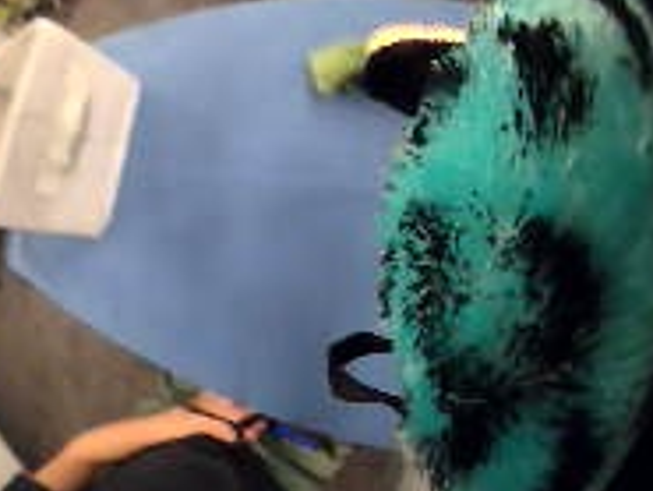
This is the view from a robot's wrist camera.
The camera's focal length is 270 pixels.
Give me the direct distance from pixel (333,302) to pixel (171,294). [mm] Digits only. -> 165
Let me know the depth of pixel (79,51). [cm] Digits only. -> 14.6
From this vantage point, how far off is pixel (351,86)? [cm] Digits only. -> 25.9
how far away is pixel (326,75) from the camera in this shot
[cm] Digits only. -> 23.8
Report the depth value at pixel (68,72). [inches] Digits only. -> 5.6
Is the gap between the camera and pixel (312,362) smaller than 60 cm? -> Yes
